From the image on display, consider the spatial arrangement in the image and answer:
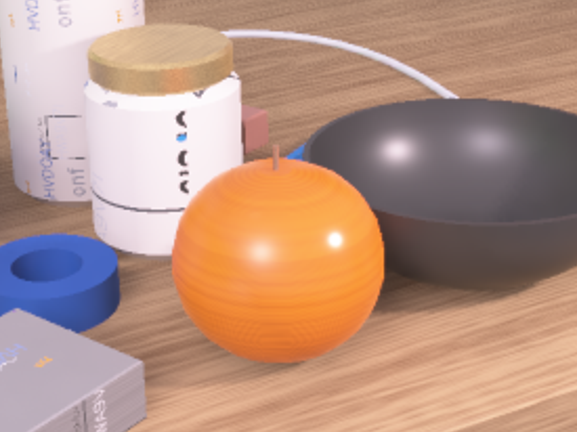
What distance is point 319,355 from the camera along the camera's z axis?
0.489 meters

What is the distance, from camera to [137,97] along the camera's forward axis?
1.794 ft

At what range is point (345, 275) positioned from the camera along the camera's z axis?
464 mm

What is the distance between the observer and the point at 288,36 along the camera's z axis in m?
0.900

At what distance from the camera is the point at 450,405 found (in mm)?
473

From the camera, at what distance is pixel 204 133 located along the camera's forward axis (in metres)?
0.556
